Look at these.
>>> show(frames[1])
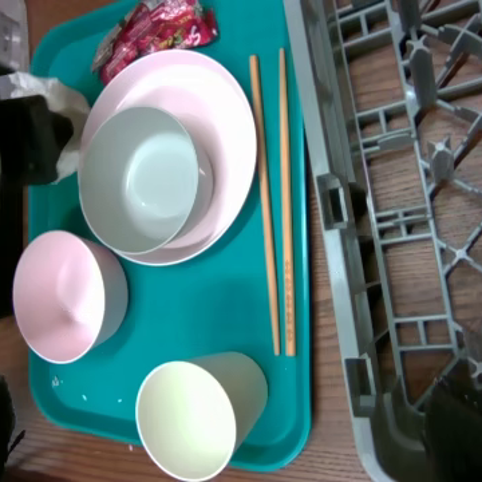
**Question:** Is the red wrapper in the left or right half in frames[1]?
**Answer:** left

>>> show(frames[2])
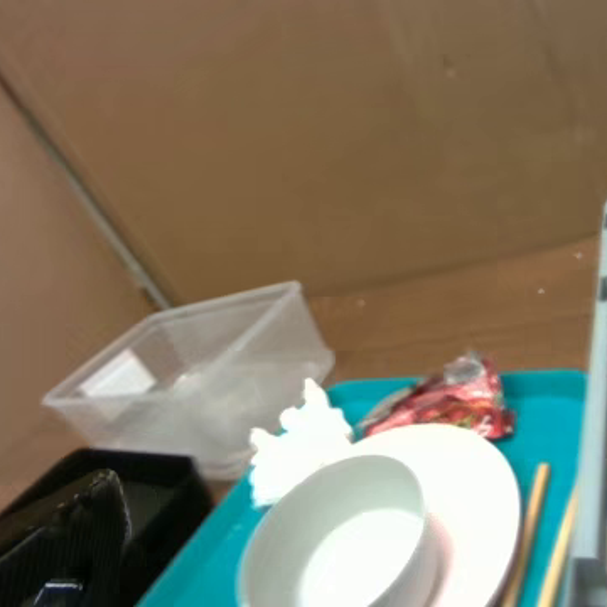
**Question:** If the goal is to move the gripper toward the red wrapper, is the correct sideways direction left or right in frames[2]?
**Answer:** right

